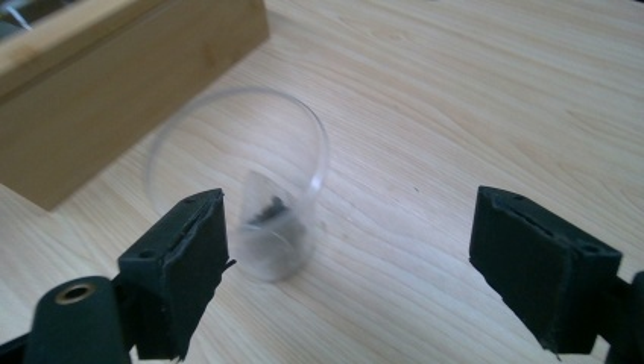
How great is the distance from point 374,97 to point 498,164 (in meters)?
0.11

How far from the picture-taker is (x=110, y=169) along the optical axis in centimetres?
23.8

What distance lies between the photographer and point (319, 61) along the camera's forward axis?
295 millimetres

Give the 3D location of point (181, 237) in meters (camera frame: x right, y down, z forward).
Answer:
(-0.030, 0.012, 0.072)

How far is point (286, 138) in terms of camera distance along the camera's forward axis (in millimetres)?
249

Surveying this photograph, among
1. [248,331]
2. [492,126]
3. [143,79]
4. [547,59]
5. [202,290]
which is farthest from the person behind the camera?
[547,59]

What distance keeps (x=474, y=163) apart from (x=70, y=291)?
0.23 metres

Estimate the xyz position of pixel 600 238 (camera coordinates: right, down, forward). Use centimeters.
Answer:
(17.2, 3.5, 20.2)

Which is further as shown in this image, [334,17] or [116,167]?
[334,17]

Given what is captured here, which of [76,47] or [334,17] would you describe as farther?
[334,17]

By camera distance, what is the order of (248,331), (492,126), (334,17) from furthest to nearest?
(334,17) > (492,126) > (248,331)

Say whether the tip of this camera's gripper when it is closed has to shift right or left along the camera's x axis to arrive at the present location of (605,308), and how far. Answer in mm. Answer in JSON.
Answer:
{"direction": "right", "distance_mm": 47}

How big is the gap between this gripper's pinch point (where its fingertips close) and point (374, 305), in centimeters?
9.9

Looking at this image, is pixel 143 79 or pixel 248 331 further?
pixel 143 79

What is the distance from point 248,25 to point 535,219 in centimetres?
27.8

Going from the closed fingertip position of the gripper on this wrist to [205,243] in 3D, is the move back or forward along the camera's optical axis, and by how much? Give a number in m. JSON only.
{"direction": "back", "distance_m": 0.032}

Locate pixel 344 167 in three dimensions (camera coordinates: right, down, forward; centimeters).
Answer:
(1.6, -1.0, 23.4)

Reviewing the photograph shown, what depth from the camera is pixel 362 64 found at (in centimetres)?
29.1

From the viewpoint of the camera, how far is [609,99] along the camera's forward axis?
26.4 centimetres

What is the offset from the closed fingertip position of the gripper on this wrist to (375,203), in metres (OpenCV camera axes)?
(0.027, 0.008, 0.106)

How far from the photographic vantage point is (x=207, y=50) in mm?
261

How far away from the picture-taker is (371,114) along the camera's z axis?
26.0 centimetres

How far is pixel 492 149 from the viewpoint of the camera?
9.44 inches

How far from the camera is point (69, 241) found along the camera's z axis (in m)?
0.21

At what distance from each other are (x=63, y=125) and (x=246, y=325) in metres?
0.16

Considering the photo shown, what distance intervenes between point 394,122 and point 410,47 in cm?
9.4

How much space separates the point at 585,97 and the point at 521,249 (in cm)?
26.5
